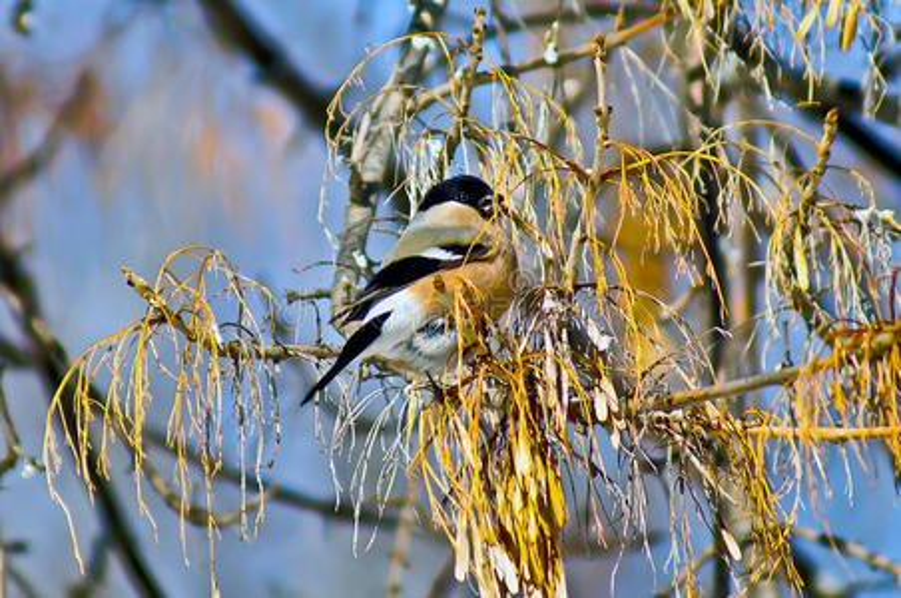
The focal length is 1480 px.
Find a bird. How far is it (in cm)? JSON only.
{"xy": [431, 282], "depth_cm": 74.8}
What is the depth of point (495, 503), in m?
0.574
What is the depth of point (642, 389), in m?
0.604
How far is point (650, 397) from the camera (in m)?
0.607
